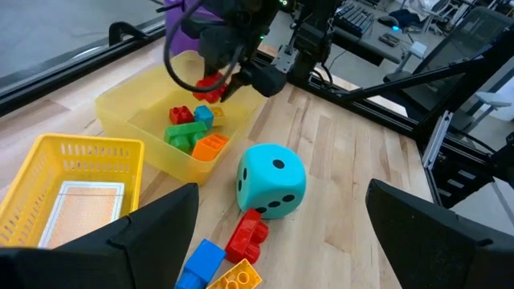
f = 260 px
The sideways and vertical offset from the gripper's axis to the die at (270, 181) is 0.1 inches to the right and 3.8 inches down.
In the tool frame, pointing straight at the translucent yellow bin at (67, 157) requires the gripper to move down.
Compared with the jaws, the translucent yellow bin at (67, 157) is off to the left.
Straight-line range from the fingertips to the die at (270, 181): 8.6 inches.
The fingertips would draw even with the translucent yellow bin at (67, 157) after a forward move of 7.7 inches.
